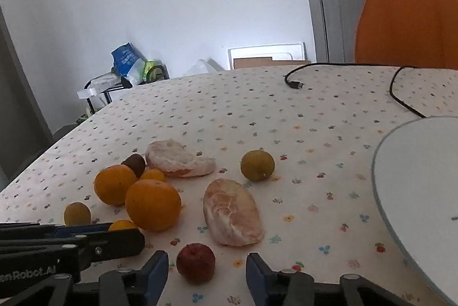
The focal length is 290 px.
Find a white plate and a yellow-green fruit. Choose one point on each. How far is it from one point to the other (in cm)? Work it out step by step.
White plate: at (442, 172), depth ≈ 17.4 cm
Yellow-green fruit: at (257, 163), depth ≈ 23.2 cm
Gap in the image plane ≈ 14.5 cm
Depth gap = 23.2 − 17.4 = 5.8 cm
Straight-line distance = √(gap in the image plane² + depth gap²) = √(14.5² + 5.8²) = 15.6 cm
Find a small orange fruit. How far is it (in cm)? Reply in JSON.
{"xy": [112, 182], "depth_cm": 24.5}
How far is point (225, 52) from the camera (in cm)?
166.3
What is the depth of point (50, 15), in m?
1.832
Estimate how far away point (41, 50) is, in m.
2.098
